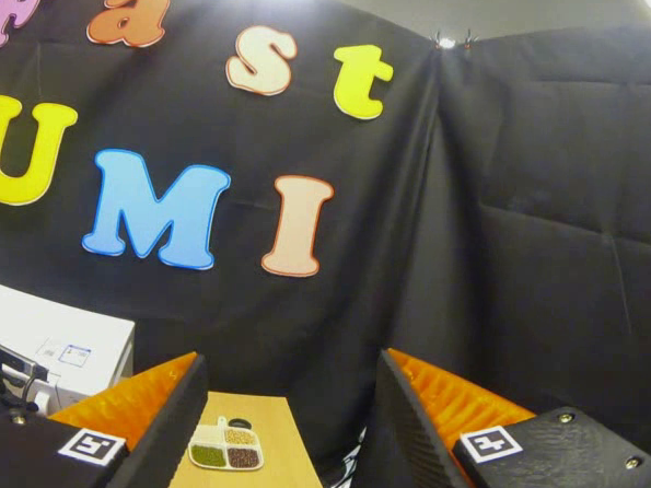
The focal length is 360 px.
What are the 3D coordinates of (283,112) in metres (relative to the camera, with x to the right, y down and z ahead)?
(-0.107, -0.400, 0.877)

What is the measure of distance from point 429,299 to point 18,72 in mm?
1289

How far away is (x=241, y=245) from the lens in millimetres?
859

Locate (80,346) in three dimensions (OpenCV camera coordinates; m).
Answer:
(-0.422, 0.219, 0.487)

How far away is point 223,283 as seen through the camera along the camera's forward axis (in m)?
0.85

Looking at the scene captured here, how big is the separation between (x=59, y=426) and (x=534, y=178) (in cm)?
94.1

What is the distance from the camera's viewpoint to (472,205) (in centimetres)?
89.4

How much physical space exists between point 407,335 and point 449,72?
96.4cm

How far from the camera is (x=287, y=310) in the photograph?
3.020ft

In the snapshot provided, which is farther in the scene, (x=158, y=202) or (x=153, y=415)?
(x=158, y=202)

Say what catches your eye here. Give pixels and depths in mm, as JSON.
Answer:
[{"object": "oven", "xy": [36, 341], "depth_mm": 437}]

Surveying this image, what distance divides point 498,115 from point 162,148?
91.6 cm

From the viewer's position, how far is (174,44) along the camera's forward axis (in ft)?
2.35

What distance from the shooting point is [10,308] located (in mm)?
482

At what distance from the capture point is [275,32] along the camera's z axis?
0.84 metres

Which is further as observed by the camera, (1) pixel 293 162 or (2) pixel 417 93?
(2) pixel 417 93

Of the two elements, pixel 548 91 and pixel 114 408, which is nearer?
pixel 114 408

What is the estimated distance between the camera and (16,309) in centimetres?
49.0
